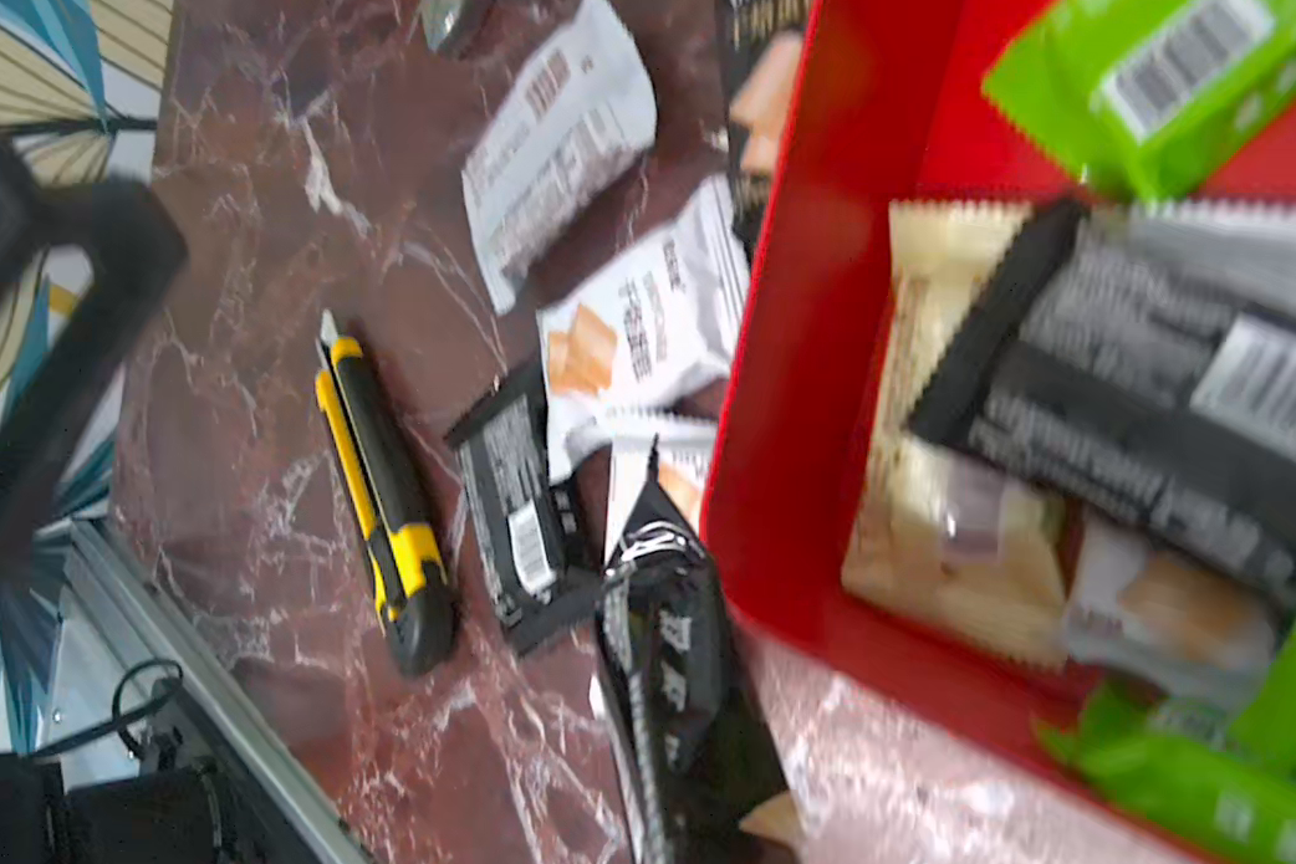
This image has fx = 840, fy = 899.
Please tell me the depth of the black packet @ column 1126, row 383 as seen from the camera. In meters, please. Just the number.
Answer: 0.153
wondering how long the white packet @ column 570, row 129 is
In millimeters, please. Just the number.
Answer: 87
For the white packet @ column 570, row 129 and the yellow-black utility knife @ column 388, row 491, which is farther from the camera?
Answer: yellow-black utility knife
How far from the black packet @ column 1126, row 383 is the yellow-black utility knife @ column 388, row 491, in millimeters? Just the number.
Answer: 274
